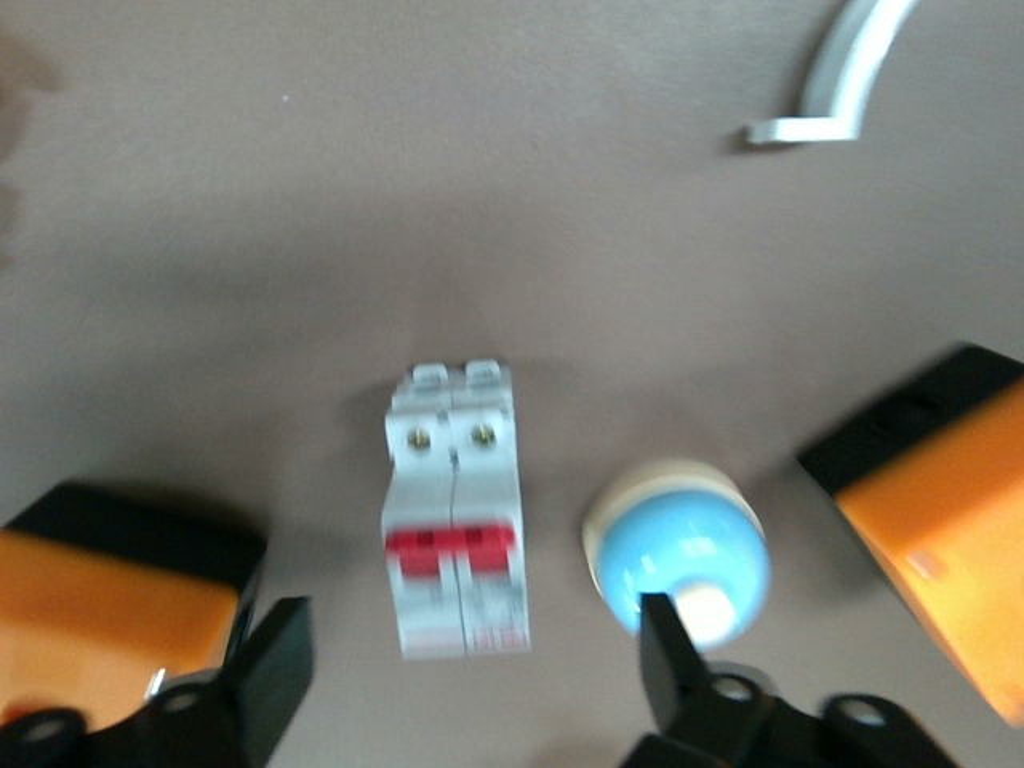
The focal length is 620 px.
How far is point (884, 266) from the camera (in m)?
0.20
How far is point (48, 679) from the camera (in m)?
0.17
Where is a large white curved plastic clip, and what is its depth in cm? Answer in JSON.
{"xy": [861, 36], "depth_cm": 15.9}
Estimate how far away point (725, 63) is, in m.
0.18
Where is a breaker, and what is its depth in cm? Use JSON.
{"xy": [453, 504], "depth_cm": 15.9}
